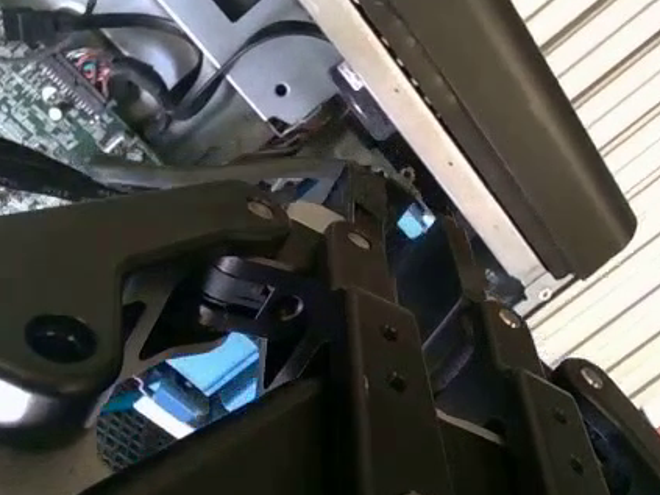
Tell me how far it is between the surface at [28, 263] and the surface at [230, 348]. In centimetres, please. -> That's roughly 14.2 centimetres.
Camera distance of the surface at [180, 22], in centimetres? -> About 22.1 centimetres from the camera.
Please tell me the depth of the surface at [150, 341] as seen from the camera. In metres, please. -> Around 0.098 metres.
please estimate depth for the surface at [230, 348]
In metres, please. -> About 0.213 metres.
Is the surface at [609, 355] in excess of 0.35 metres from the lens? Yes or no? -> Yes
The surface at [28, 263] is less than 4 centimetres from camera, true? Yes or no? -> No
